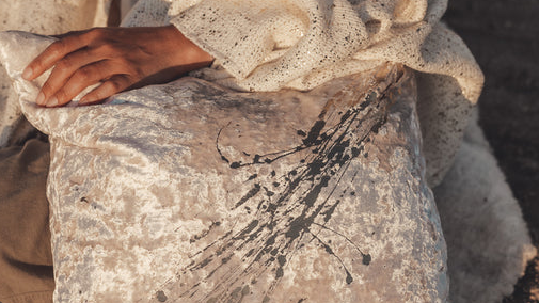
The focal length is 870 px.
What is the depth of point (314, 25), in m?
0.95
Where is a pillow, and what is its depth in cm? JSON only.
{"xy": [238, 254], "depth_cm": 90.8}
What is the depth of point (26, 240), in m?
1.01
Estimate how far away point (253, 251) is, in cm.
91.1
